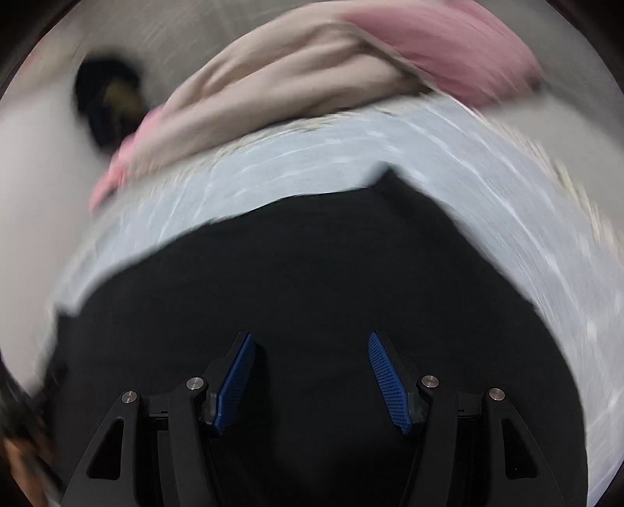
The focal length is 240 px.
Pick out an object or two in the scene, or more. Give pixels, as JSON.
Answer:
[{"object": "pink pillow", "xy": [449, 42]}]

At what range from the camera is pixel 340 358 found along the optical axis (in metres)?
0.125

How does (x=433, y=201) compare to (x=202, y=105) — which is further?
(x=202, y=105)

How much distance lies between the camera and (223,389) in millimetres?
73

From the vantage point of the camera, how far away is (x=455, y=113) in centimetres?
29.4

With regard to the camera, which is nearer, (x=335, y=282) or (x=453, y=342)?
(x=453, y=342)

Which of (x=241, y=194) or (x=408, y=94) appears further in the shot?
(x=408, y=94)

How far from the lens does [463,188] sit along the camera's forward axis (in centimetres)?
19.5

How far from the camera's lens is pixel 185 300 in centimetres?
17.1

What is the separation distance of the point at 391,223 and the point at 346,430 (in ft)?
0.475

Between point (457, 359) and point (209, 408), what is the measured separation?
0.121 m

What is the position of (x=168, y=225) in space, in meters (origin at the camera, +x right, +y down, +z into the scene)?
(-0.218, -0.072, 0.311)

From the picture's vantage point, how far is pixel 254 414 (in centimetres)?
11.3

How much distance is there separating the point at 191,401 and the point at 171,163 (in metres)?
0.642

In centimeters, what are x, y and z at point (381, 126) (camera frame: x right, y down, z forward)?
(10.6, -22.7, 31.3)

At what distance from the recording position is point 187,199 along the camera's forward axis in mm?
338

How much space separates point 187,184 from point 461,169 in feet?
1.429

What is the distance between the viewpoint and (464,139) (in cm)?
24.7
